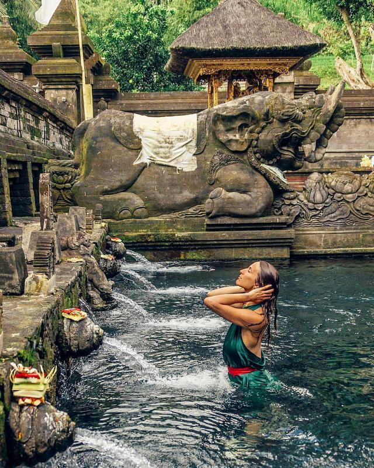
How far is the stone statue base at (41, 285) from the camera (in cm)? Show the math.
Edges: (24, 284), (55, 284)
True size ≈ 24.3 cm
Size in the image = 55 − 24 = 31 px
Focal length ≈ 560 px
Depth = focal length × true size ÷ size in the image = 560 × 24.3 ÷ 31 = 439.0 cm
